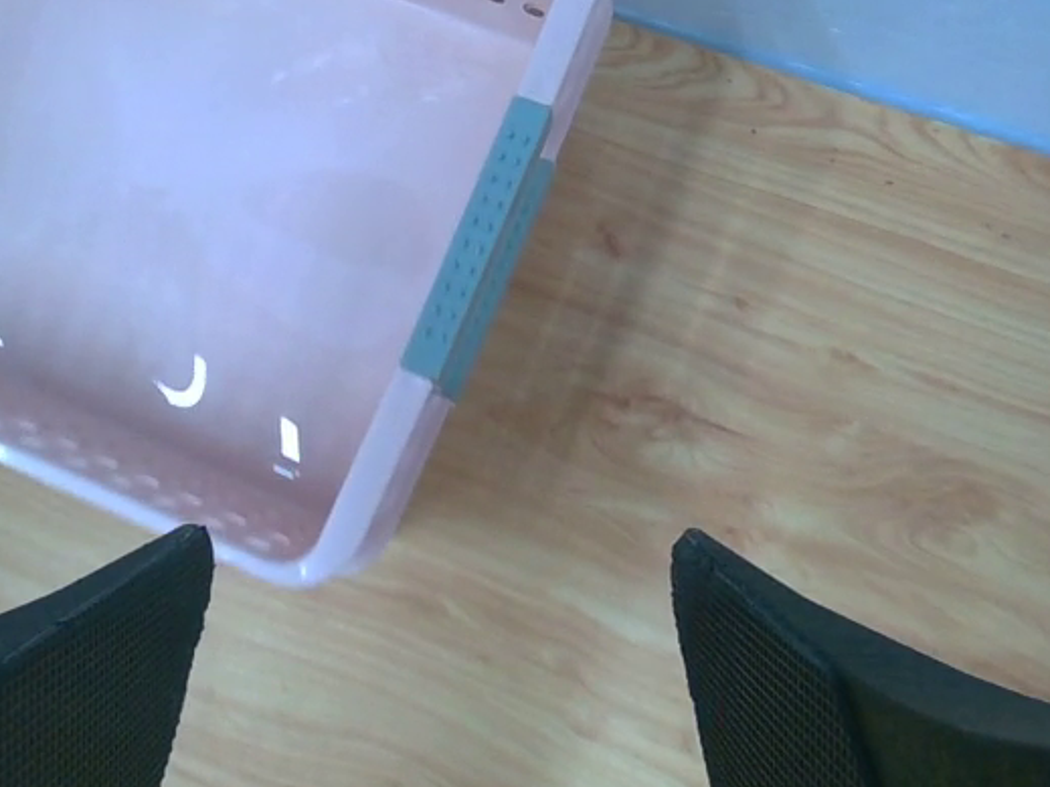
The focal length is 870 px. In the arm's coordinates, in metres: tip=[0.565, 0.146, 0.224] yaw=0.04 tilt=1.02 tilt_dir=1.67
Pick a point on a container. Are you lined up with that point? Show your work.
Container: pixel (92, 199)
Going straight down, the gripper lands at: (502, 555)
Offset right in the picture ≈ -0.171 m
Offset up in the picture ≈ 0.146 m
Picture right, in the arm's axes = (cos(yaw), sin(yaw)) = (cos(0.04), sin(0.04)) = (0.999, 0.040)
Picture up, in the arm's axes = (-sin(yaw), cos(yaw)) = (-0.040, 0.999)
Move = offset right * picture right + offset up * picture up = -0.171 * (0.999, 0.040) + 0.146 * (-0.040, 0.999) = (-0.177, 0.139) m
Goal = tip + move = (0.565, 0.146) + (-0.177, 0.139) = (0.388, 0.285) m
Length of the move = sqrt((-0.177)^2 + 0.139^2) = 0.225 m
Lined up (within 0.02 m)? 0.225 >= 0.02, so no
